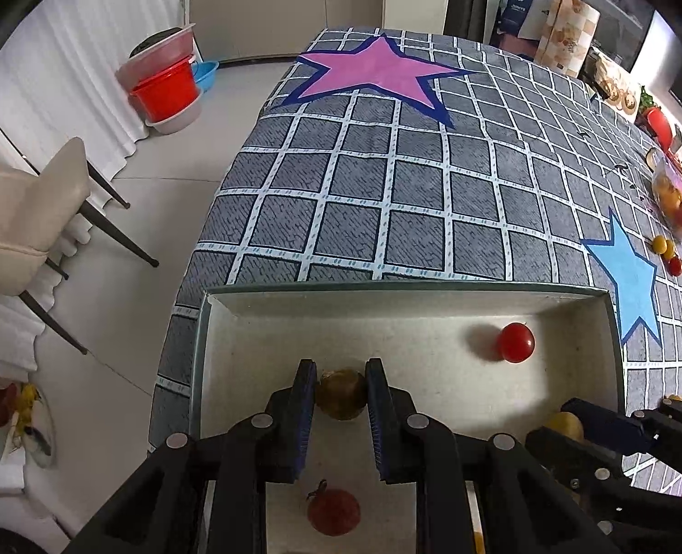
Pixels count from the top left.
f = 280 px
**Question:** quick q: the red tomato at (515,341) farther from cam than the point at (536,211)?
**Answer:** no

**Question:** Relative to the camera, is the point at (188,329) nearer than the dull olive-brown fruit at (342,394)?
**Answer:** no

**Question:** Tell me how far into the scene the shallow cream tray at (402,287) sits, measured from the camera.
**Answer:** 11.1 cm

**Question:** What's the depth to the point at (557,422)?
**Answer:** 9.4 cm

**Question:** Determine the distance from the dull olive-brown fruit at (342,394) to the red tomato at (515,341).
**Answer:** 8.5 cm

